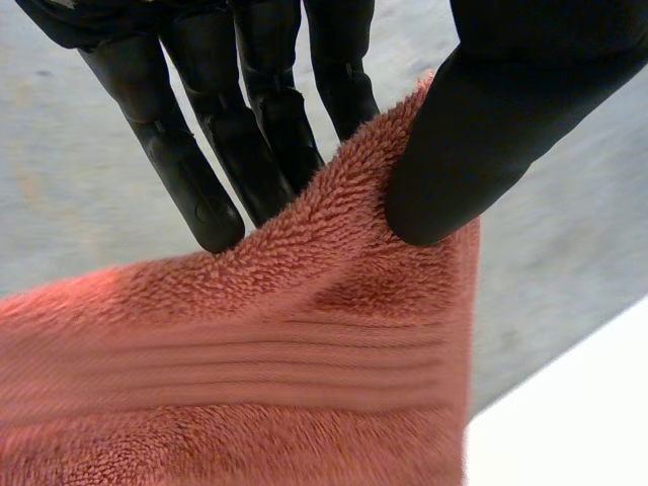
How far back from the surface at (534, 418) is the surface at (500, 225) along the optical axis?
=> Approximately 157 mm.
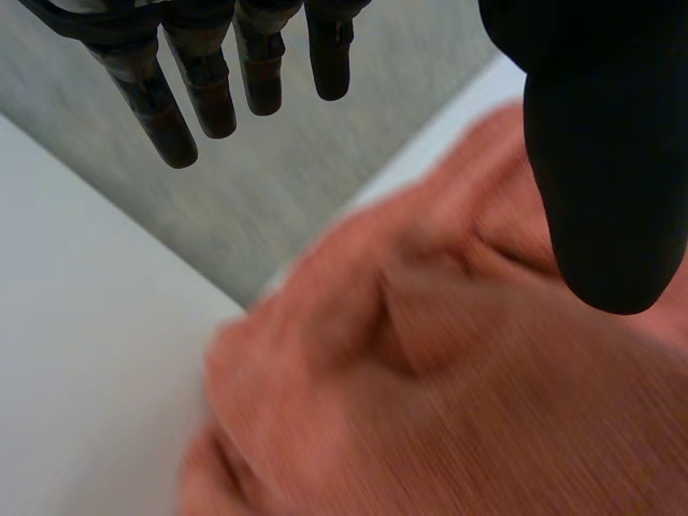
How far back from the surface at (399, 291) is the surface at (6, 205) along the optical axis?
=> Approximately 181 mm.
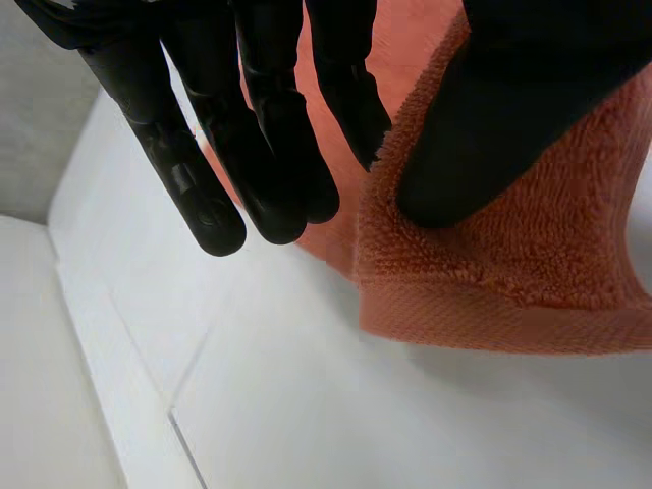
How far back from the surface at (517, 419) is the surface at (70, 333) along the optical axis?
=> Approximately 290 mm.
